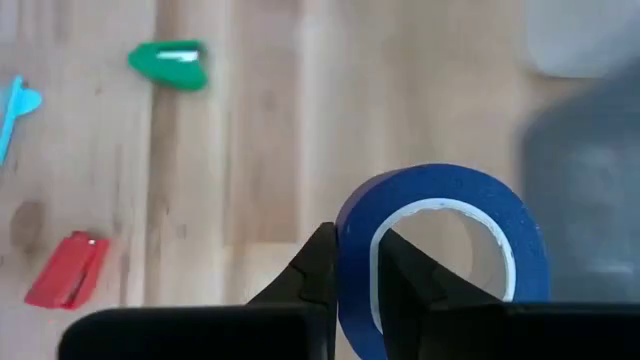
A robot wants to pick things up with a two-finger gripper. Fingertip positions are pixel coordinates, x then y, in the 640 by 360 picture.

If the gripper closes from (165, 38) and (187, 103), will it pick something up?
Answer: Yes

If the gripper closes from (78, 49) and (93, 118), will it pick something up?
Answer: No

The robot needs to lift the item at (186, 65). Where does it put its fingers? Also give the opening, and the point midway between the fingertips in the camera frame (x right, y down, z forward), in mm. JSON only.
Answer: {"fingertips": [[174, 32], [174, 108]], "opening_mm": 45, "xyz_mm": [-87, -64, 185]}

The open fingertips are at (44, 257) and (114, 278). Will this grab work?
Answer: Yes

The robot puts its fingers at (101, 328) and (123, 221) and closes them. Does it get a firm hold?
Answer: No

